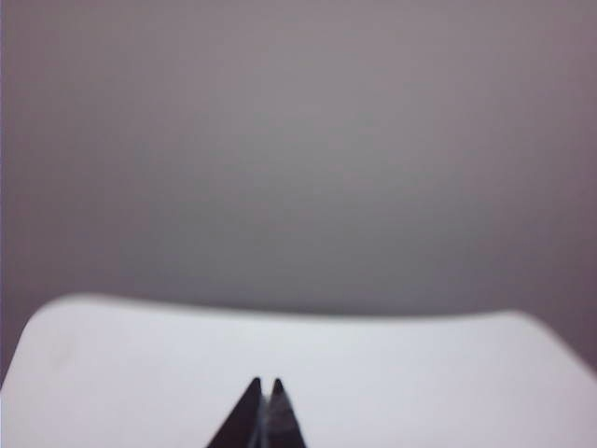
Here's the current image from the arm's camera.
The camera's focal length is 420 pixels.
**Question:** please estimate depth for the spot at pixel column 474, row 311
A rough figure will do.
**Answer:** Around 110 centimeters.

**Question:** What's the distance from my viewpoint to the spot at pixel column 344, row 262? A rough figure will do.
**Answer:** Around 93 centimeters.

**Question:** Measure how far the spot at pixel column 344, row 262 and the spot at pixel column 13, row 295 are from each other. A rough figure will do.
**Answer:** I get 64 centimeters.

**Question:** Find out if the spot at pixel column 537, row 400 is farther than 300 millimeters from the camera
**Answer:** Yes

